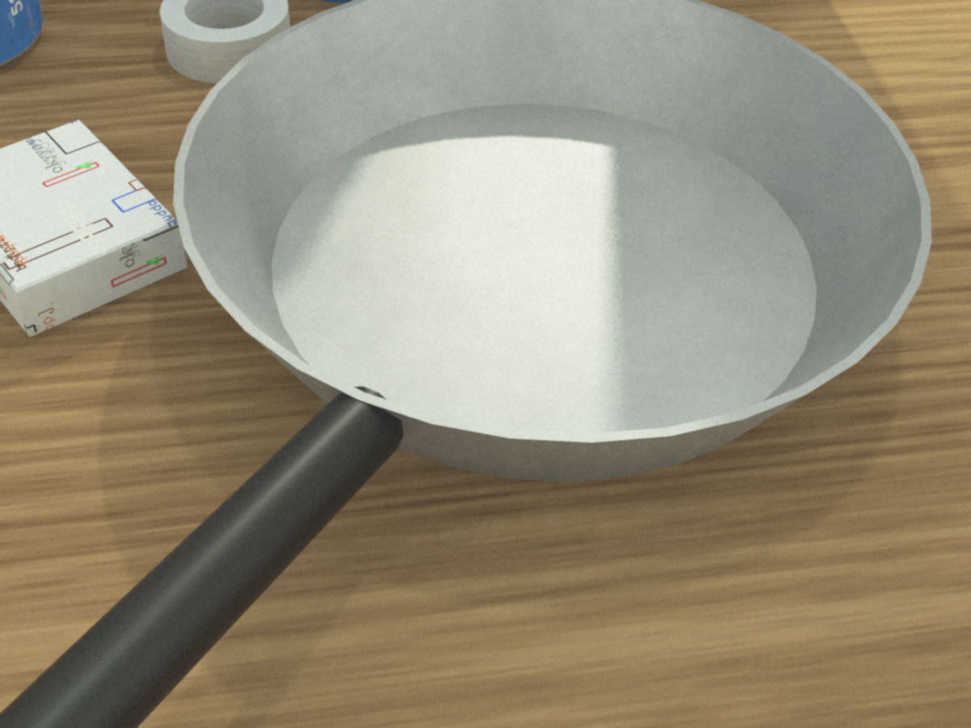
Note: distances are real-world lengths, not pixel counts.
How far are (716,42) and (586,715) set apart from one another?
27.2 cm

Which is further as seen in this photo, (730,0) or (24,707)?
(730,0)

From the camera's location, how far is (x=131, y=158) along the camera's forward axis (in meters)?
0.492

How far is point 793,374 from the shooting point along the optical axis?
0.413m

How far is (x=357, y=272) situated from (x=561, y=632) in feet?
0.501

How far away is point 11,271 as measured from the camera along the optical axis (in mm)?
414

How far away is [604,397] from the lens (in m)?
0.407

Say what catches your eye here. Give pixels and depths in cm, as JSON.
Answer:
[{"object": "pan", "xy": [508, 268], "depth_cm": 44.8}]

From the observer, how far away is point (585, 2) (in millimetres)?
507

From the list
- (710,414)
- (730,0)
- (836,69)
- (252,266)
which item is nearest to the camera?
(710,414)

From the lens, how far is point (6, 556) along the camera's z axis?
0.363 metres

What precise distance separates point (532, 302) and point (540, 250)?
2.7 cm

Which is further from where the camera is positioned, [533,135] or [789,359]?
[533,135]

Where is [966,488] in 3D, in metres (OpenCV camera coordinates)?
(0.143, 0.037, 0.392)

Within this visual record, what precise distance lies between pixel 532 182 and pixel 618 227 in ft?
0.127

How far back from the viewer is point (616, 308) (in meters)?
0.436

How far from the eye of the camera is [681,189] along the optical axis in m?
0.483

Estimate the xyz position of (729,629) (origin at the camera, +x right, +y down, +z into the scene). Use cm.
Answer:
(6.6, 7.2, 35.4)
